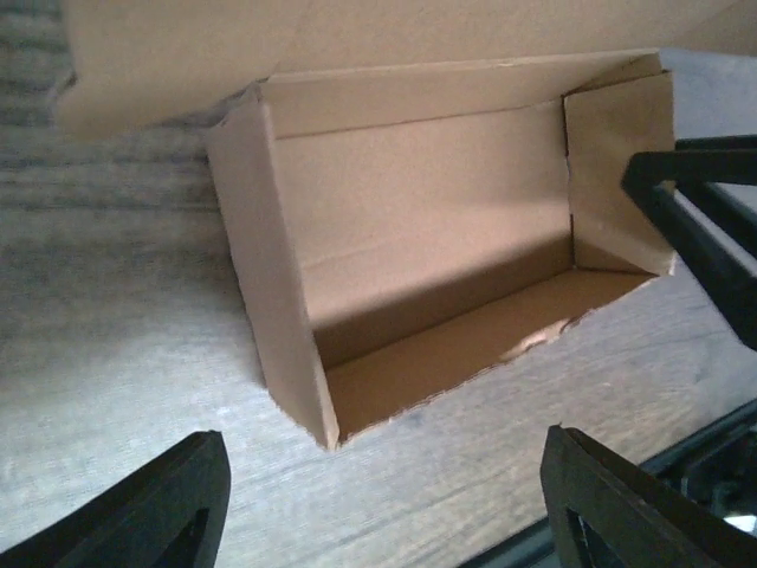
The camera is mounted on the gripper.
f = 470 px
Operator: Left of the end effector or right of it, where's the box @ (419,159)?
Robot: Right.
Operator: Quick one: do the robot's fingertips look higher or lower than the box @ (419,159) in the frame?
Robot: Lower.
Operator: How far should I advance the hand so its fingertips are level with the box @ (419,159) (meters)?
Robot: Approx. 0.125 m.
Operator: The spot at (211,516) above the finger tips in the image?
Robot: No.
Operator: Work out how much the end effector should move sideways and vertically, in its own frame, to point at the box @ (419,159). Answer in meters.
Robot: Right by 0.014 m / up by 0.039 m.
